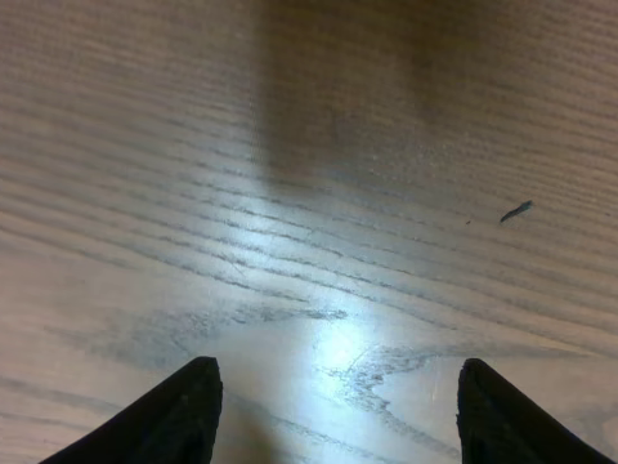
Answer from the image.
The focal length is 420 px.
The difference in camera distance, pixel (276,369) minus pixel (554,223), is 2.8 centimetres.
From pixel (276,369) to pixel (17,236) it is 11.6 centimetres.
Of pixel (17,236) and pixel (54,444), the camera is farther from pixel (54,444).
